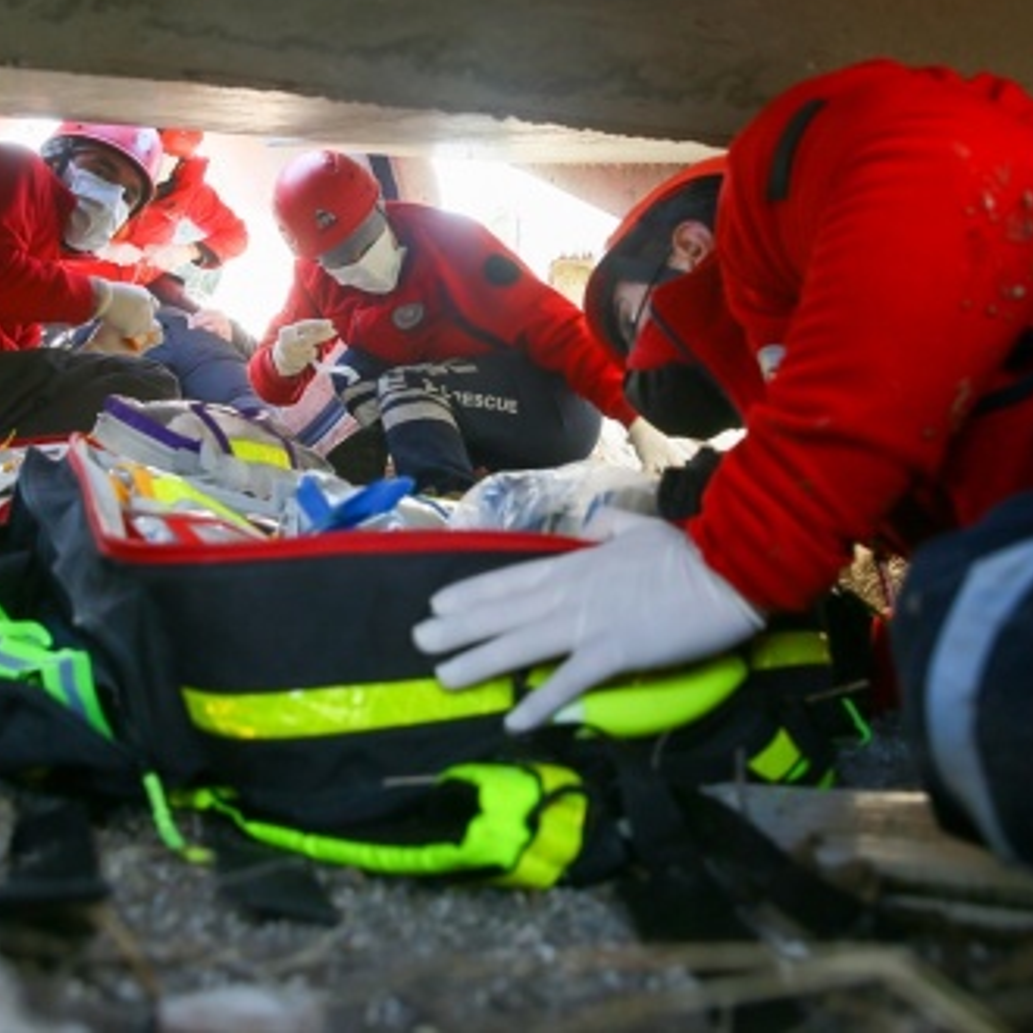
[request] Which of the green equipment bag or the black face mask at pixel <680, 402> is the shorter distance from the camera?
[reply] The green equipment bag.
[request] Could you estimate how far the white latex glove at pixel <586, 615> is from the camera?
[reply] About 34.2 inches.
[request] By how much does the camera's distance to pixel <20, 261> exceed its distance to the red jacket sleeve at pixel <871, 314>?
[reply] About 46.3 inches.
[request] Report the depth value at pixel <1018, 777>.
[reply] About 26.0 inches.
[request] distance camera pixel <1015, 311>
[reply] About 32.8 inches.
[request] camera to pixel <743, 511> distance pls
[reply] About 34.3 inches.
